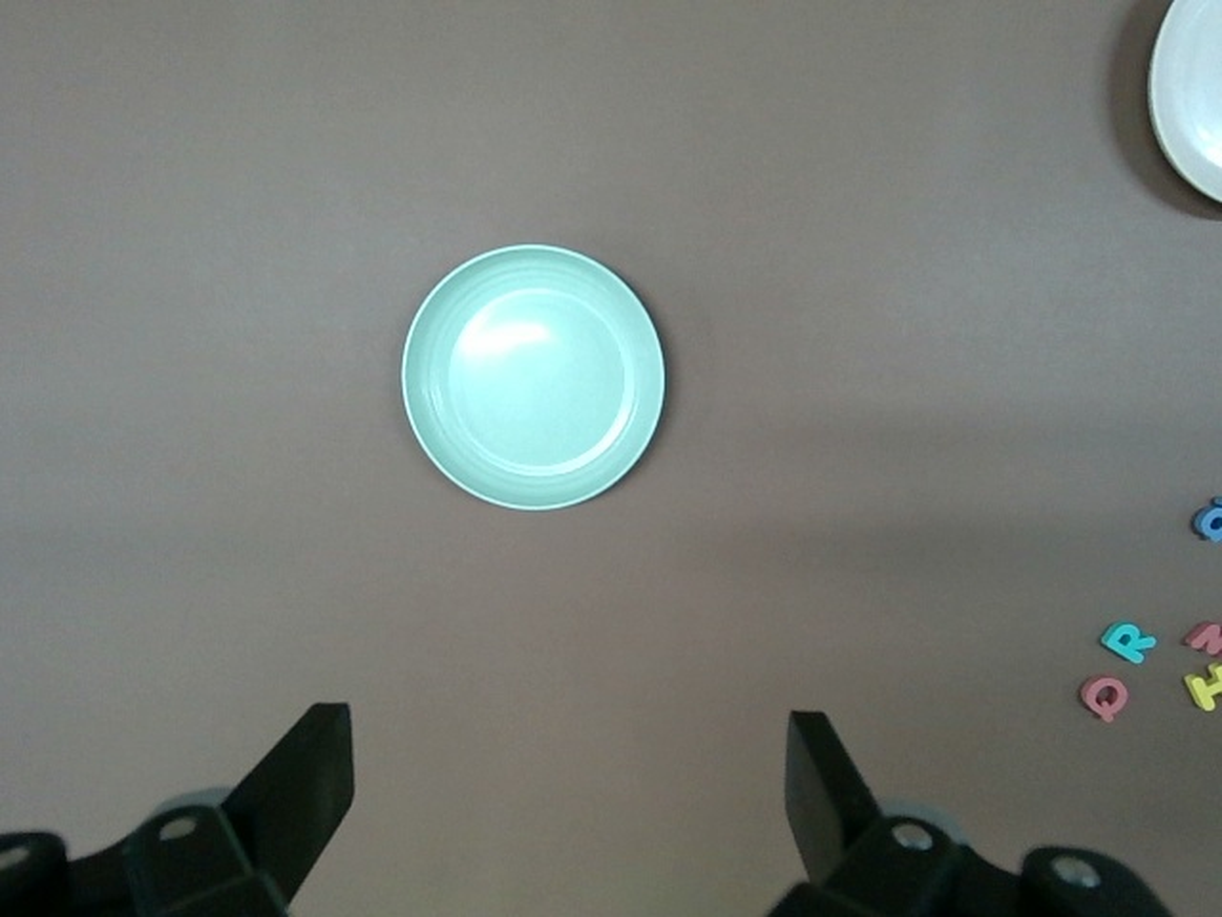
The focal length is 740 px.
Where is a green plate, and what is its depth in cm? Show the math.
Location: (533, 375)
Edges: (533, 245), (533, 511)
Size in the image = 511 - 245 = 266 px
Actual size ≈ 20.1 cm
Depth = focal length × actual size / size in the image = 740 × 20.1 / 266 = 55.9 cm
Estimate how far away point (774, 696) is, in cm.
62.1
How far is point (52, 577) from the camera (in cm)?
62.6
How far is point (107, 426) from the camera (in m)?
0.60
